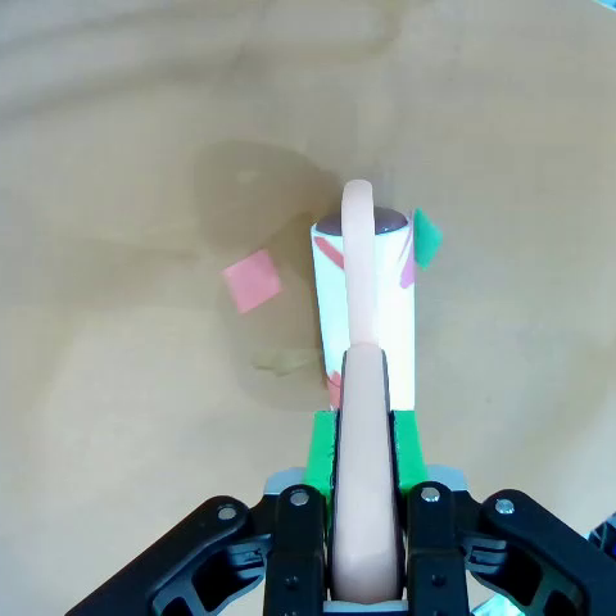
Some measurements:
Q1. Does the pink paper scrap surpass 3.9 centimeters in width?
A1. no

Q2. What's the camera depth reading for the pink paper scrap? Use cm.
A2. 21.4

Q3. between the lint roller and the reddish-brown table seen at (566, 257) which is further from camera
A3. reddish-brown table

